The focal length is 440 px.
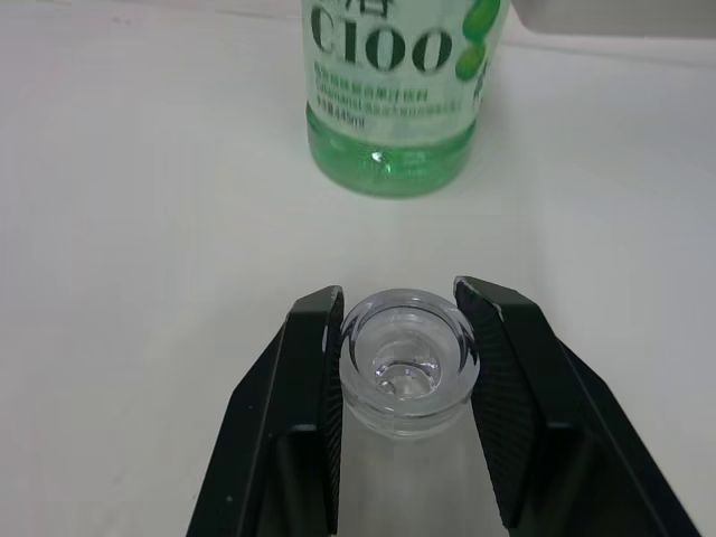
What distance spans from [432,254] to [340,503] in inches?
2.97

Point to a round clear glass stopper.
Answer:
(405,365)

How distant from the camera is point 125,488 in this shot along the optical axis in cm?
9.3

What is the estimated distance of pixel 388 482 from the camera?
0.301ft

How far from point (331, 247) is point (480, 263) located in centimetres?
4.6

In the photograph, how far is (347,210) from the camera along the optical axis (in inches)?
5.77

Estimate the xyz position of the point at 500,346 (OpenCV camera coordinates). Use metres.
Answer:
(0.023, 0.013, 0.072)

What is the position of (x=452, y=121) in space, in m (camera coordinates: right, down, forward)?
(0.029, -0.045, 0.139)

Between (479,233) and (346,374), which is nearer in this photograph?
(346,374)

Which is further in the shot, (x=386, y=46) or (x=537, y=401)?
(x=386, y=46)

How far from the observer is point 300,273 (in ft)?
0.43

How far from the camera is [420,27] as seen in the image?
0.11 m

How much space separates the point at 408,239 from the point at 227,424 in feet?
0.30

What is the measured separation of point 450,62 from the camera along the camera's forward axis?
0.399ft

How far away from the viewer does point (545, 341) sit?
0.07 metres

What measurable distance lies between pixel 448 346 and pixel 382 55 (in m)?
0.08

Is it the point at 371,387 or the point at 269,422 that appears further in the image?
the point at 371,387

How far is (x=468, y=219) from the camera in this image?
0.480ft
